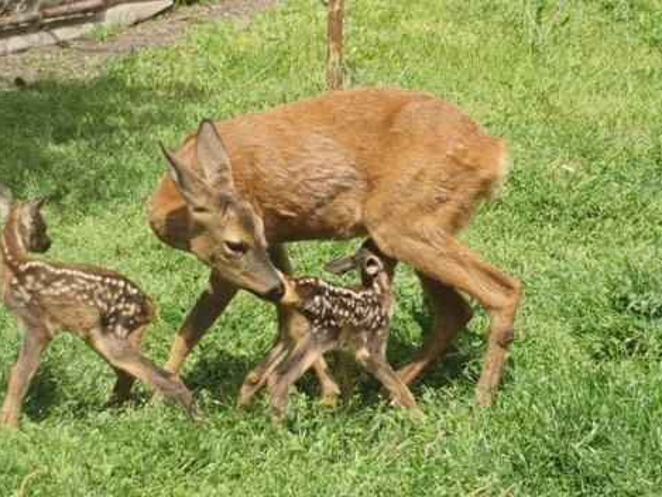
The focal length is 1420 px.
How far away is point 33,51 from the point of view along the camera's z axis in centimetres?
1383

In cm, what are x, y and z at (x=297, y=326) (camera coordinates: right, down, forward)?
(-16, 36, 657)

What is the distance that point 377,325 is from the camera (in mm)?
6822

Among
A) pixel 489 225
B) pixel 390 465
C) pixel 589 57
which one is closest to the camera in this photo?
pixel 390 465

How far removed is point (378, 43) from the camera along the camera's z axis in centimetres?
1327

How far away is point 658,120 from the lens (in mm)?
10921

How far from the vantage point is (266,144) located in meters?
7.21

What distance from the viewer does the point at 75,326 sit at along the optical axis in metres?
6.44

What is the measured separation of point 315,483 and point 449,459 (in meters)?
0.59

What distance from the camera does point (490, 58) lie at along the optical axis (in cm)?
1253

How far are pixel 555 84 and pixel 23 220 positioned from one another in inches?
241

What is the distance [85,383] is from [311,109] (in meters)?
1.83

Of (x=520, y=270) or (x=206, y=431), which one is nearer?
(x=206, y=431)

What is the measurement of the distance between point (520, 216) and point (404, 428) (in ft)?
10.2

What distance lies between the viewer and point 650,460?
5942mm

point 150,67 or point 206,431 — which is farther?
point 150,67

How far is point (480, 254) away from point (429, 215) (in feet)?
5.85

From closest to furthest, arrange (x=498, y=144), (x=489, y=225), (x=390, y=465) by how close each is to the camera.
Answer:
(x=390, y=465), (x=498, y=144), (x=489, y=225)

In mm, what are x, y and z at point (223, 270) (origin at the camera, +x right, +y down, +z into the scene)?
(-515, 105, 6817)

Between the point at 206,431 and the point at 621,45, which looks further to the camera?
the point at 621,45

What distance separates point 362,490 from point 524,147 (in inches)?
192

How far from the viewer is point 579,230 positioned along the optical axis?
29.9ft

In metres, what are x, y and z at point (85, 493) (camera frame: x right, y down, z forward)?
(-0.98, 0.98, 5.68)
